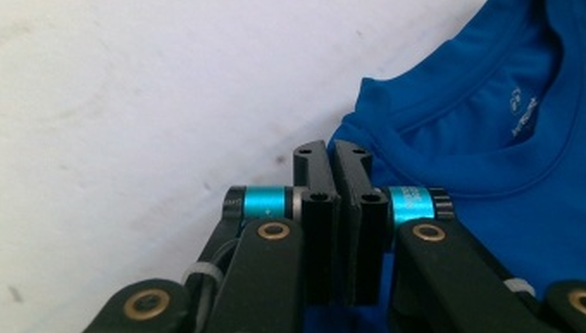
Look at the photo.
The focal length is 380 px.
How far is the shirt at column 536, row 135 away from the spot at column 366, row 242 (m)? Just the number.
0.119
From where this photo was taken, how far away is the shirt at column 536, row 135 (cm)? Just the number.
15.7
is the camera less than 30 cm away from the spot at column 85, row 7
yes
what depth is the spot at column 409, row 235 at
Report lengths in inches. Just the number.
2.9
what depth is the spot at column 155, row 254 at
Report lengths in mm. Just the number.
124
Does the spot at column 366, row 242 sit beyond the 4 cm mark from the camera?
yes
